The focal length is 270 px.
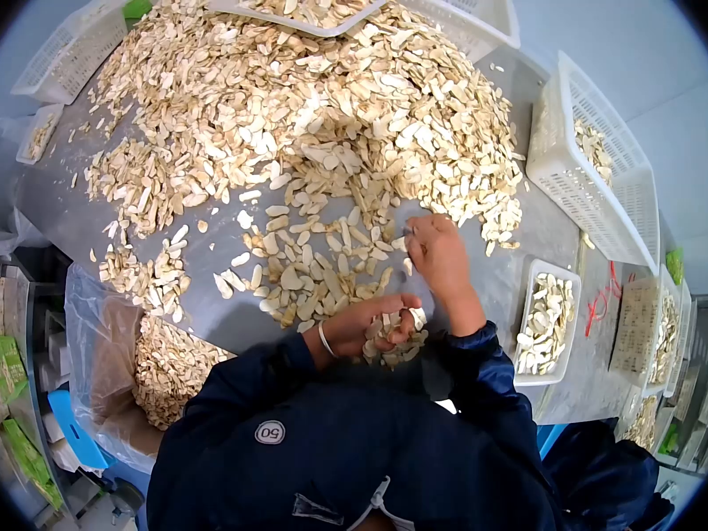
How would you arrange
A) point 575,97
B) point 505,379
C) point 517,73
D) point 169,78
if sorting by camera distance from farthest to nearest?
point 517,73 → point 575,97 → point 169,78 → point 505,379

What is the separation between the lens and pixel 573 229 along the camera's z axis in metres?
0.543

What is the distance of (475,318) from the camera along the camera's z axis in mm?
357

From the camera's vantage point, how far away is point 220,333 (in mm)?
392

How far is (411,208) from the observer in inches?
18.17

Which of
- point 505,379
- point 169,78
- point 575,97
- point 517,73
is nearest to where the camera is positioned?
point 505,379

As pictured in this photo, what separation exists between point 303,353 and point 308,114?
351mm

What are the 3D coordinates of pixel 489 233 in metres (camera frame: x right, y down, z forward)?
(0.266, -0.063, 0.481)

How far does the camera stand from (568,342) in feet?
1.606

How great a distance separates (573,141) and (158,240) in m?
0.759

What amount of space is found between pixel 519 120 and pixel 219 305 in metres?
0.812

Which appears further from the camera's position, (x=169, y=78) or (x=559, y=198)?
(x=559, y=198)

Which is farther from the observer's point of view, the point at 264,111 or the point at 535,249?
the point at 535,249

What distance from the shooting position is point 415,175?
44.0cm

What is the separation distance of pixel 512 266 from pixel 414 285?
229 millimetres

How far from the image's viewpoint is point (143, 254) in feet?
1.250

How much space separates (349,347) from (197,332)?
25.6 centimetres

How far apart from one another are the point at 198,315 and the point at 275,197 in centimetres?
23.8

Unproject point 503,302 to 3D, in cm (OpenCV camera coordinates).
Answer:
(29.9, 7.4, 48.0)

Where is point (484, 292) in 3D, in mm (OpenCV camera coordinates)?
(252, 53, 480)

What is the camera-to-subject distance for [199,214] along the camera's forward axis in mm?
407

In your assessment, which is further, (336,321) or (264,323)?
(264,323)

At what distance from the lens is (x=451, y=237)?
379 mm
